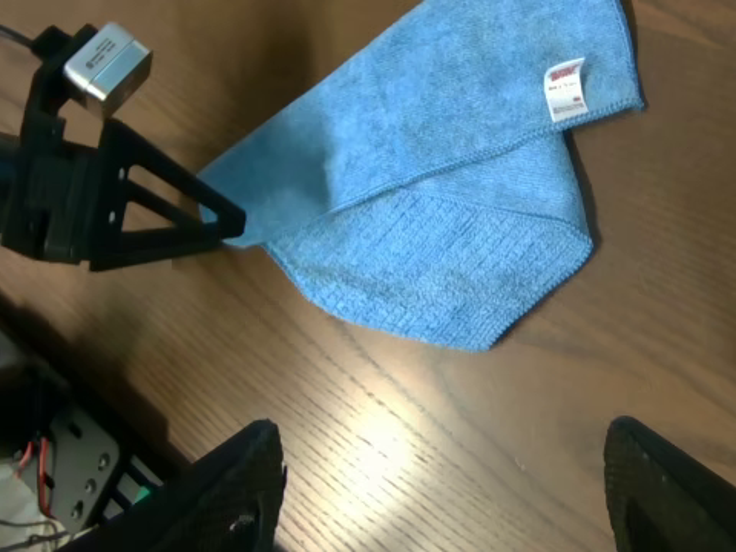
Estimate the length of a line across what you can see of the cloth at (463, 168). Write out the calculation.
Actual size ≈ 24.6 cm
Opposite edges: (302, 292), (630, 41)
Size in pixels = √((630 − 302)² + (292 − 41)²) = 413 px
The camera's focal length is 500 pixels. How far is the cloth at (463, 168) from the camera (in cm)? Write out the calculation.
Depth = focal length × actual size / size in pixels = 500 × 24.6 / 413 = 29.8 cm
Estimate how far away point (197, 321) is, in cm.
35.3
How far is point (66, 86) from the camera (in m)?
0.249
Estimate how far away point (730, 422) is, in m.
0.240
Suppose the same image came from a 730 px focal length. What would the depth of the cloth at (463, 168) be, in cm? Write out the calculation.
Depth = focal length × actual size / size in pixels = 730 × 24.6 / 413 = 43.5 cm
